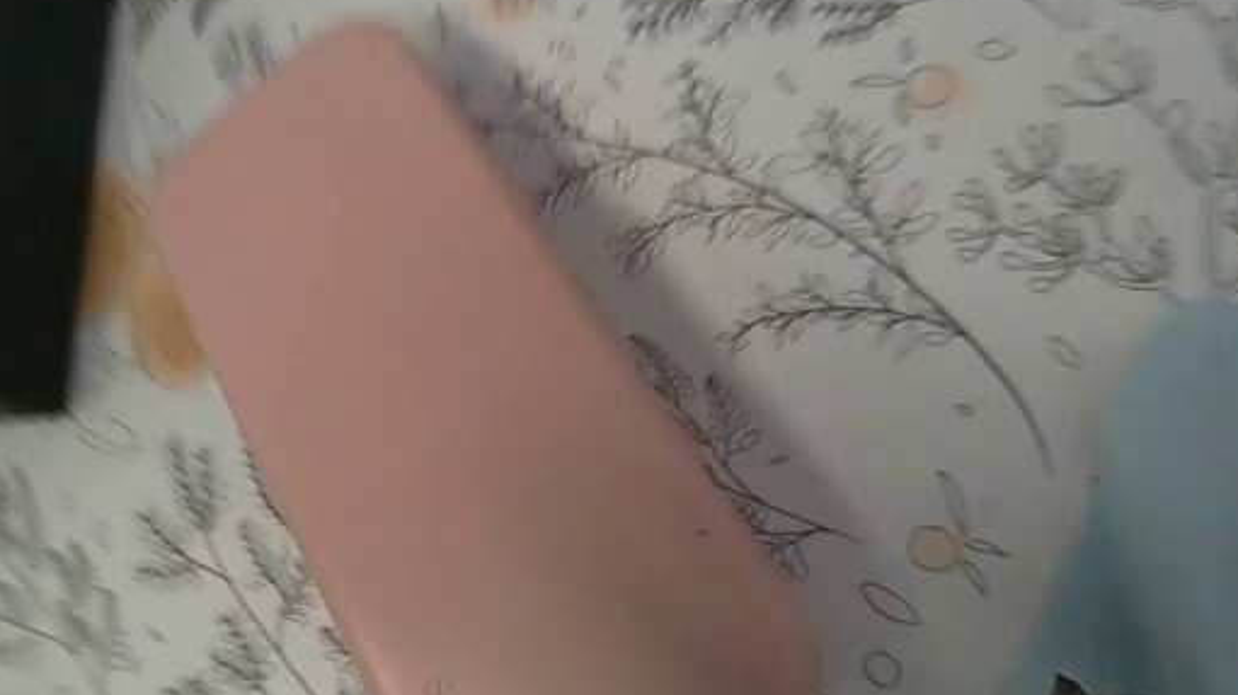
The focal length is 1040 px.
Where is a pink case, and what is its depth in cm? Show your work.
Position in the image: (560, 601)
Edge pixels: (300, 552), (621, 338)
Span in the image = sqrt((621 - 300)^2 + (552 - 338)^2) = 386 px
Actual span: about 6.9 cm
Distance = focal length * actual span / span in the image = 1040 * 6.9 / 386 = 18.6 cm
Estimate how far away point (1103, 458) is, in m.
0.177
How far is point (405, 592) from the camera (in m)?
0.178
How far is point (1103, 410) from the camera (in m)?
0.179
